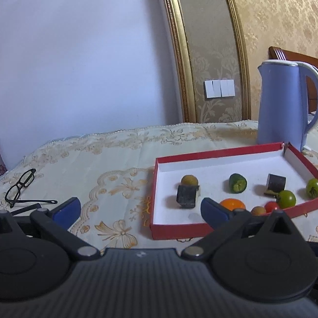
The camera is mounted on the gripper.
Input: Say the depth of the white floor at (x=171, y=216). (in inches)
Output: 10.9 inches.
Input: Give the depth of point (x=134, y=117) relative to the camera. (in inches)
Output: 37.9 inches.
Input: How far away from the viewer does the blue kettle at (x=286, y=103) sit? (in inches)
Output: 13.5 inches.
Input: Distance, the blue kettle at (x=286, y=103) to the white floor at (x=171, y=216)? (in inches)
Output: 14.4 inches.
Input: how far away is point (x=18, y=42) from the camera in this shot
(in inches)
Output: 25.9 inches.
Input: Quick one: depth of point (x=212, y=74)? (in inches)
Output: 32.8 inches.
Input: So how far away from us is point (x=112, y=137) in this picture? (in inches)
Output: 25.5 inches.
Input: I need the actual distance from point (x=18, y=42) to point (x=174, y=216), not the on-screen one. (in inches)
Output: 47.3 inches.
